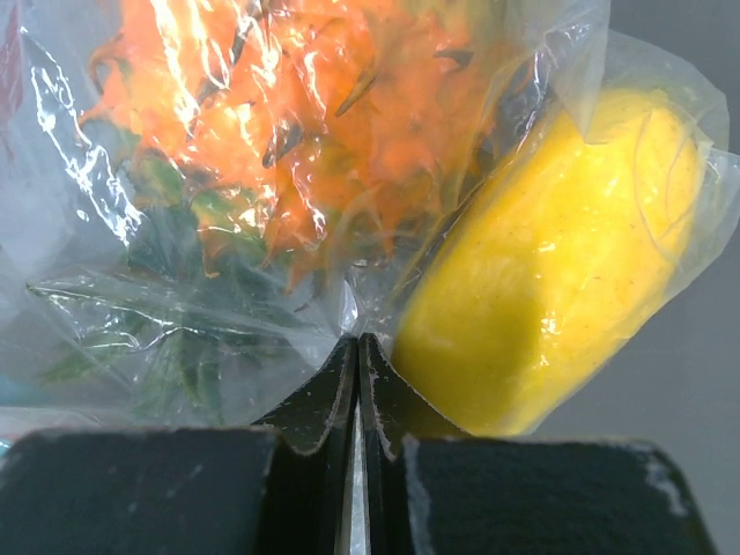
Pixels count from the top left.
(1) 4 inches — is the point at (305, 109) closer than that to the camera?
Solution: No
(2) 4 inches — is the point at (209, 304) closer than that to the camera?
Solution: No
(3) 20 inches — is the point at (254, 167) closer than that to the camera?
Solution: Yes
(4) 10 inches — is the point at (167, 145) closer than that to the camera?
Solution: Yes
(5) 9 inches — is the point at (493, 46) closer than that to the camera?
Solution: Yes
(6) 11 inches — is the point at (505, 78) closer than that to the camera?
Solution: Yes
